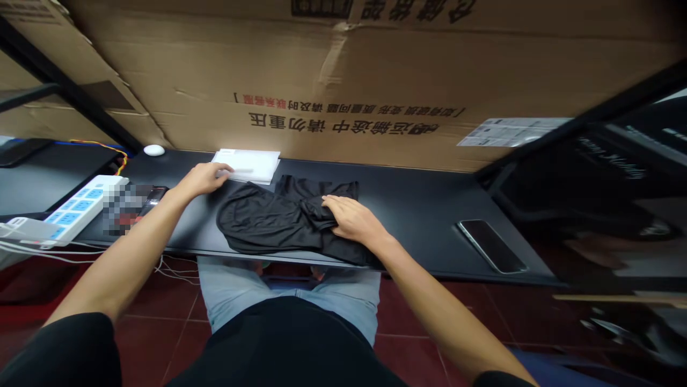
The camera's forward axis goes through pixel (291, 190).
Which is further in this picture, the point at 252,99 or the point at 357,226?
the point at 252,99

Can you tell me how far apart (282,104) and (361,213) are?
0.352m

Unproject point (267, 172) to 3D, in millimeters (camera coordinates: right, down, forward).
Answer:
(-68, -67, 493)

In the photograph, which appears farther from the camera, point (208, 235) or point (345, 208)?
point (208, 235)

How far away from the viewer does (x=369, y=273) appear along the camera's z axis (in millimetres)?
480

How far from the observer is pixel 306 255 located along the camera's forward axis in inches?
14.46

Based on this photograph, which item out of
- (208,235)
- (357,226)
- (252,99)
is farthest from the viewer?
(208,235)

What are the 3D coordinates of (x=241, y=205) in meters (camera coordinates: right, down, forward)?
(-0.124, 0.052, 0.427)

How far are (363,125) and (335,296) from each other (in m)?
0.579

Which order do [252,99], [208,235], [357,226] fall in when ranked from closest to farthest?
[357,226]
[252,99]
[208,235]

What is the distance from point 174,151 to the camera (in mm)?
589

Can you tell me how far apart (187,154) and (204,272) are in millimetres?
494

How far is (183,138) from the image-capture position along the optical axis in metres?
0.529

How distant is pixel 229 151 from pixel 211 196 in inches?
7.65

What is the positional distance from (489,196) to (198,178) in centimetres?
84.9

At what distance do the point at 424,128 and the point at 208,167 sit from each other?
0.544 m

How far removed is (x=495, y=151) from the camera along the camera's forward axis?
504mm

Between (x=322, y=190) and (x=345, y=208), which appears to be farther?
(x=322, y=190)

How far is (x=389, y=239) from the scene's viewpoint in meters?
0.325

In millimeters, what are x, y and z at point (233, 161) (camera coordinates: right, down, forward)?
(-173, -111, 513)

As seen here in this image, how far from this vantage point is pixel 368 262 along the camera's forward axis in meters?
0.357

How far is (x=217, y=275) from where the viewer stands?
465mm

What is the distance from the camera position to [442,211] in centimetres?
59.0
